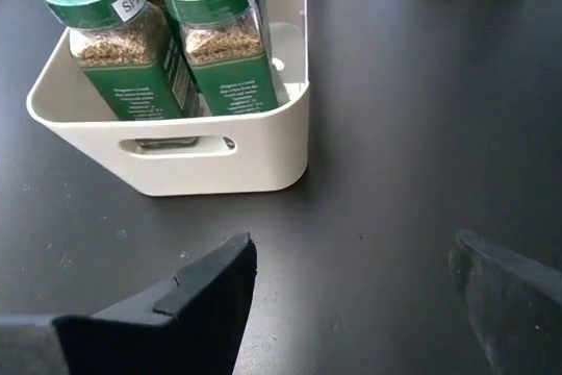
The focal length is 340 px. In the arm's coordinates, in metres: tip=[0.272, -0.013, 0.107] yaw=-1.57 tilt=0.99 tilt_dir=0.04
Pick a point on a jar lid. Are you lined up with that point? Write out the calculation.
Jar lid: pixel (192, 17)
Going straight down, the gripper lands at: (349, 328)
Gap right in the image ≈ -0.070 m
Gap up in the image ≈ 0.109 m
Image right, in the arm's axes = (cos(yaw), sin(yaw)) = (cos(-1.57), sin(-1.57)) = (0.001, -1.000)
Image up, in the arm's axes = (-sin(yaw), cos(yaw)) = (1.000, 0.001)
Move = gap right × image right + gap up × image up = -0.070 × (0.001, -1.000) + 0.109 × (1.000, 0.001) = (0.109, 0.070) m
Goal = tip + move = (0.272, -0.013) + (0.109, 0.070) = (0.381, 0.057) m
Distance to move = √(0.109² + 0.070²) = 0.130 m
Lined up (within 0.02 m)? 0.130 ≥ 0.02, so no
